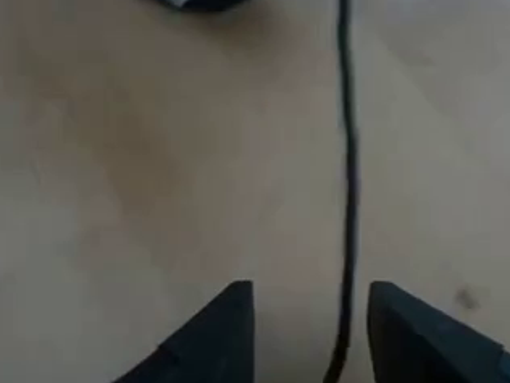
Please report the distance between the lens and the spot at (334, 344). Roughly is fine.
Around 115 mm
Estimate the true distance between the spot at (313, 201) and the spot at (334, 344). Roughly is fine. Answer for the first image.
Around 35 mm
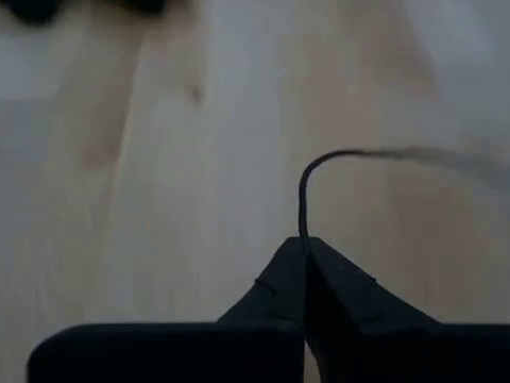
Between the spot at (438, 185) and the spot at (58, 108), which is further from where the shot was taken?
The spot at (58, 108)
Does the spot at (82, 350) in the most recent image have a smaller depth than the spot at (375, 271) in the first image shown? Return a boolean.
True
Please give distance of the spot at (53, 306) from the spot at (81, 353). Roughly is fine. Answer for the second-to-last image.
Around 12 mm
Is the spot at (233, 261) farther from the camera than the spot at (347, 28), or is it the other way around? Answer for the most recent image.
The spot at (347, 28)
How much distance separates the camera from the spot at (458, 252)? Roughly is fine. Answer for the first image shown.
Around 126 mm
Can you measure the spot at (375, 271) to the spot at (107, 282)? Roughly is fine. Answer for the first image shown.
Around 62 mm
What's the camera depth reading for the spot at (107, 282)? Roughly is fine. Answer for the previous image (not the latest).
Around 118 mm
